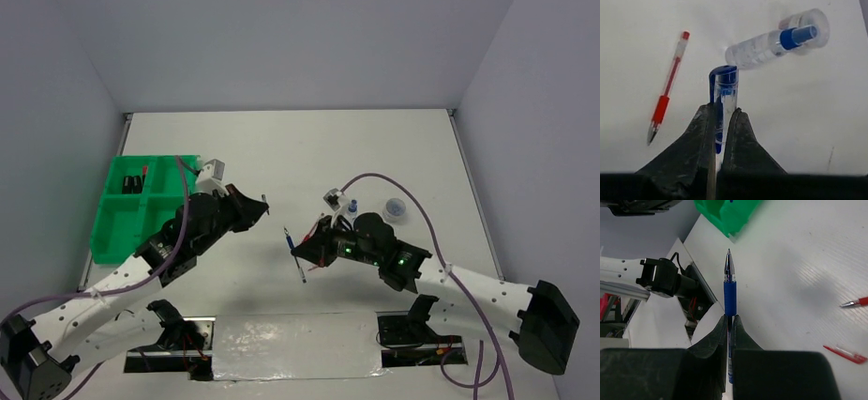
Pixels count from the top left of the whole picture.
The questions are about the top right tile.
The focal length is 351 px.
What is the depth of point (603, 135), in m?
0.328
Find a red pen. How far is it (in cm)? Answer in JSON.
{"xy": [668, 89], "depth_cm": 38.1}
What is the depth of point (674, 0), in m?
0.414
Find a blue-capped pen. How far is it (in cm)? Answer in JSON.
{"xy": [723, 80], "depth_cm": 13.7}
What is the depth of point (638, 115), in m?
0.355
